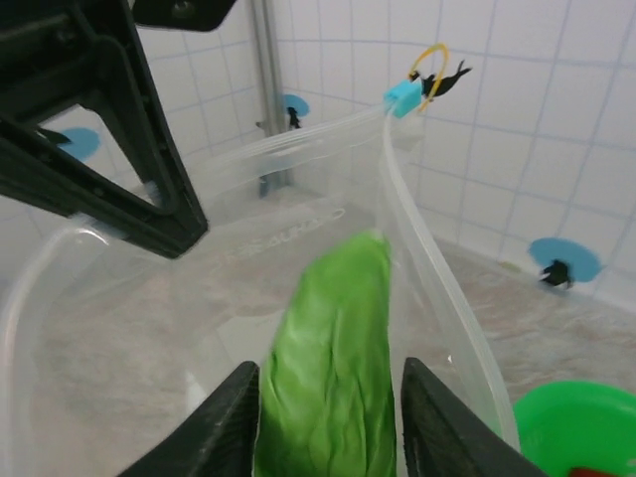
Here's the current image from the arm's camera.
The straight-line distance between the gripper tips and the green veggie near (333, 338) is 15 mm.
